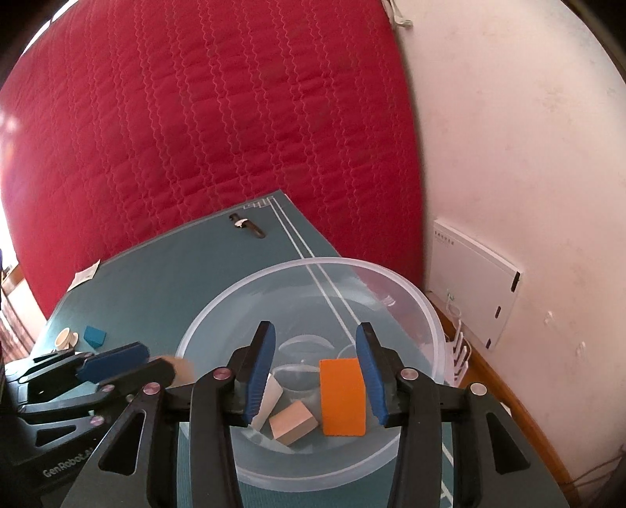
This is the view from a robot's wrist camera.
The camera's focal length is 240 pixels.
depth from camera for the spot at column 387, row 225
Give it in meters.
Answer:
0.816
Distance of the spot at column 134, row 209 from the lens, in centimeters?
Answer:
56.2
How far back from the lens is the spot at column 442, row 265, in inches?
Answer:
32.8
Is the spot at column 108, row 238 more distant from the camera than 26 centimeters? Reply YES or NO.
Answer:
YES
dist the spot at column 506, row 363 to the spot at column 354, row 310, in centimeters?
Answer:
73.4
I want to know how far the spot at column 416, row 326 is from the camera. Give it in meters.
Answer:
0.189
